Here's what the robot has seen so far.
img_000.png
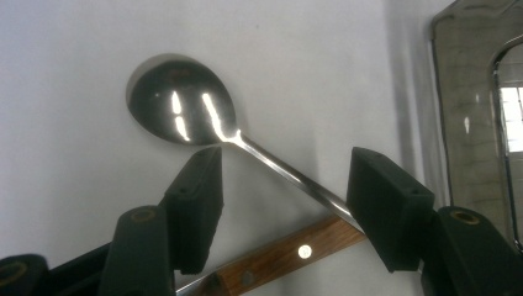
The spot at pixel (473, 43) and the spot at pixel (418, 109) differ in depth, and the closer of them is the spot at pixel (473, 43).
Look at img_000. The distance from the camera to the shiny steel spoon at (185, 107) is 11.3 cm.
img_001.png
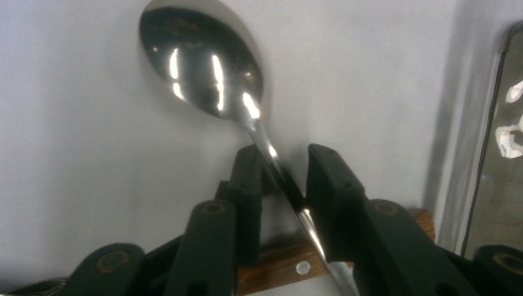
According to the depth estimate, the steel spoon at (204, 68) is 8.1 cm from the camera.
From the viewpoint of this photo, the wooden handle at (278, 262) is 10.4 cm away.
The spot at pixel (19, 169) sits 9.8 cm from the camera.
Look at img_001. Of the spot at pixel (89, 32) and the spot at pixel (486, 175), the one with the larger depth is the spot at pixel (486, 175).
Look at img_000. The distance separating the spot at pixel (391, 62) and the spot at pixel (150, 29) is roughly 11.8 cm.
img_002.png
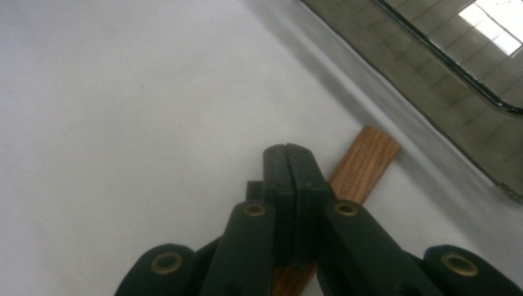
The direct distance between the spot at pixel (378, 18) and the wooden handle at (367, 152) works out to 5.4 cm.
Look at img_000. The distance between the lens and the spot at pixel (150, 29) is 12.1 cm.
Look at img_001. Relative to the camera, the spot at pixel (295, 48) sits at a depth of 10.5 cm.
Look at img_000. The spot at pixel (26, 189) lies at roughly 11.1 cm from the camera.
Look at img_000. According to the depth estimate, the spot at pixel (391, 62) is 13.7 cm from the camera.
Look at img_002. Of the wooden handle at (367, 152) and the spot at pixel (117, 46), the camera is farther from the spot at pixel (117, 46).
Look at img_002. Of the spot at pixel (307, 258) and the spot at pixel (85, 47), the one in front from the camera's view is the spot at pixel (307, 258).
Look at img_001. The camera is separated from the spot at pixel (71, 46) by 9.4 cm.
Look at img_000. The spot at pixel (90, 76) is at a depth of 11.6 cm.
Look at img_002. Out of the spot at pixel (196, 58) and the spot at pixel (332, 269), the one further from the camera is the spot at pixel (196, 58).
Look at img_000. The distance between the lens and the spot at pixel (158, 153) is 11.9 cm.
